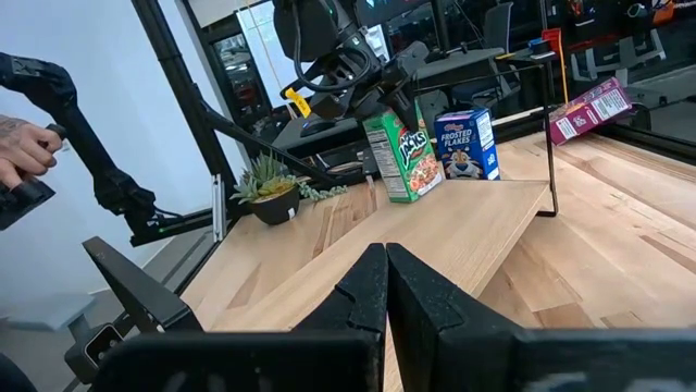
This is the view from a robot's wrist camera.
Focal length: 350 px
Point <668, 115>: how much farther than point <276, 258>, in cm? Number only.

208.3

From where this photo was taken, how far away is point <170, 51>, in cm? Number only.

67.4

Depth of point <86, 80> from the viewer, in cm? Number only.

170.1

